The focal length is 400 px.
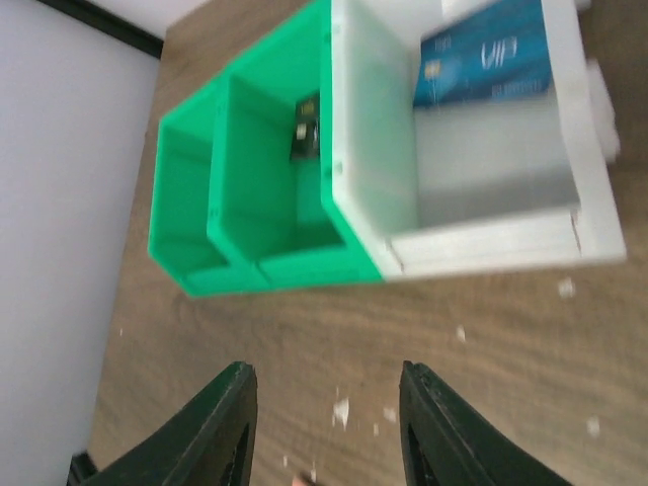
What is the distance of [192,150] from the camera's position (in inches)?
16.61

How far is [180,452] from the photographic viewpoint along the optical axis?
0.056 meters

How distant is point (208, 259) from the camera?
0.417 meters

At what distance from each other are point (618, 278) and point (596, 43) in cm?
12.6

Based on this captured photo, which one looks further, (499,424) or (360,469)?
(360,469)

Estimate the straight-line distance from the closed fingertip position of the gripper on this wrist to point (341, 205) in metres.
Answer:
0.132

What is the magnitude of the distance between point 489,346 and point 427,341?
0.039 m

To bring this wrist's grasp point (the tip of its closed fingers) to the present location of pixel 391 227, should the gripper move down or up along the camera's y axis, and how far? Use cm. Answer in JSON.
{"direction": "up", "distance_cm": 4.4}

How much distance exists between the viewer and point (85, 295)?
2.195ft

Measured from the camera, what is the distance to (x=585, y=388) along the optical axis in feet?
0.627

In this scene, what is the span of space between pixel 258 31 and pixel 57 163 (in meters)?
0.409

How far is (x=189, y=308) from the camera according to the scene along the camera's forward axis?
1.533 feet

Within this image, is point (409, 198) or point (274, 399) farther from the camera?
point (274, 399)

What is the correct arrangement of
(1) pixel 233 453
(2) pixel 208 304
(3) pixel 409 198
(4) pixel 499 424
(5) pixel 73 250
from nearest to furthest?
(1) pixel 233 453
(4) pixel 499 424
(3) pixel 409 198
(2) pixel 208 304
(5) pixel 73 250

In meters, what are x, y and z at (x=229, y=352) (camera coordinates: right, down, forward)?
(-0.094, 0.112, 0.400)

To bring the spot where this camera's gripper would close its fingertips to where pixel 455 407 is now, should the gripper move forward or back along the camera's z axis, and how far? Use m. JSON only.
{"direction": "back", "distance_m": 0.026}

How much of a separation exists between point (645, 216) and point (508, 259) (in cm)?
6.5

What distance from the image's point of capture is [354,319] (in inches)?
11.64

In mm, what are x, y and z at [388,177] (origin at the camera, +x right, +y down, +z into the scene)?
(41, -40, 242)

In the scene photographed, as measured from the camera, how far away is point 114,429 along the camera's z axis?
0.569 meters

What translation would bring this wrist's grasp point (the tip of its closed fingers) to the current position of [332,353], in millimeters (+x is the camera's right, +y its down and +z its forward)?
(7, 51, 210)

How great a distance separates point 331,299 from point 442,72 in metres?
0.181

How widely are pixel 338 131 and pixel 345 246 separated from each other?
70mm

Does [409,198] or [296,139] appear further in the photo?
[296,139]

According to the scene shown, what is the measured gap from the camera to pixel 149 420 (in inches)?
19.65

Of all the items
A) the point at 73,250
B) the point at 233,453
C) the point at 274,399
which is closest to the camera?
the point at 233,453

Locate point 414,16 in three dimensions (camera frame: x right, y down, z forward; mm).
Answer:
(60, -148, 255)
